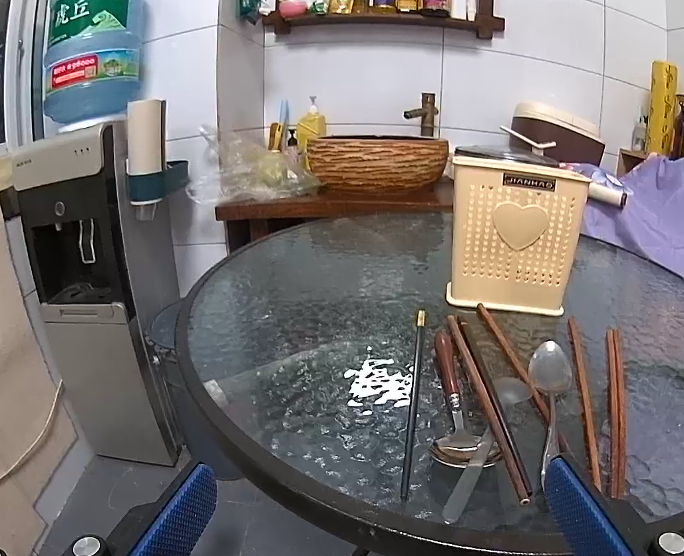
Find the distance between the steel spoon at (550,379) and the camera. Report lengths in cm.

28.2

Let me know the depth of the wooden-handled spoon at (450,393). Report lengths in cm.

28.2

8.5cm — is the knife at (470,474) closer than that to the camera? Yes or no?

no

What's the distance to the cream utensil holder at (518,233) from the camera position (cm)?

38.1

